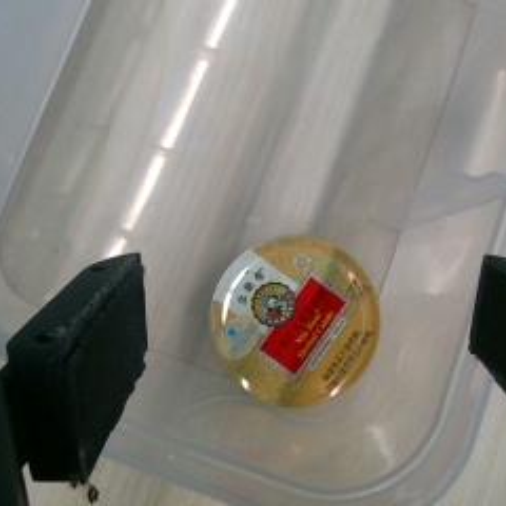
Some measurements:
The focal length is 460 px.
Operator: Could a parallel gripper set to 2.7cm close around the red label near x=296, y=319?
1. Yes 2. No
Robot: 1
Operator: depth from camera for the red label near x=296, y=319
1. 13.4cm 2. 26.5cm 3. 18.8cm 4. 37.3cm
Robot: 3
